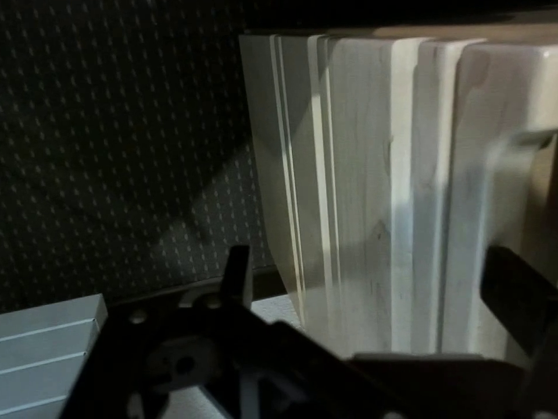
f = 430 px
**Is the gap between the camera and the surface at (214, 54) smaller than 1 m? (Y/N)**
Y

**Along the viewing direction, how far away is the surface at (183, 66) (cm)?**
77.6

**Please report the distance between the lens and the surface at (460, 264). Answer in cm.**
17.2

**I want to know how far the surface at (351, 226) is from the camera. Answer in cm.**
29.8

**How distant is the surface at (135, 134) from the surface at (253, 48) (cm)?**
32.4

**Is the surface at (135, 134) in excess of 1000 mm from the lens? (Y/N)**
N

